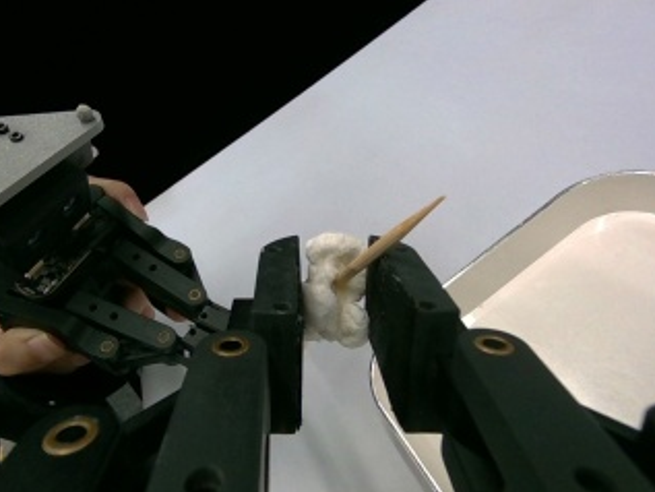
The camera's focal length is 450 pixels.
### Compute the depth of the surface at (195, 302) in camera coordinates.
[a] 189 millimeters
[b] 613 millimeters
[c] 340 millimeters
[a]

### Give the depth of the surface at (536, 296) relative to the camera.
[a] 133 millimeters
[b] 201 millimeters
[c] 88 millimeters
[b]

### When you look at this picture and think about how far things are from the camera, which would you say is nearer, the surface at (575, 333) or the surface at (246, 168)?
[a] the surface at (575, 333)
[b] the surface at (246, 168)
[a]

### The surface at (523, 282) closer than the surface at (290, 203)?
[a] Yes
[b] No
[a]

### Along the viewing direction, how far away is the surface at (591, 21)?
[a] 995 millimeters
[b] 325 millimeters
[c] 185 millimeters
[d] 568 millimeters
[b]

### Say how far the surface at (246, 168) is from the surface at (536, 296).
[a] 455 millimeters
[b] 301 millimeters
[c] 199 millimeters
[b]

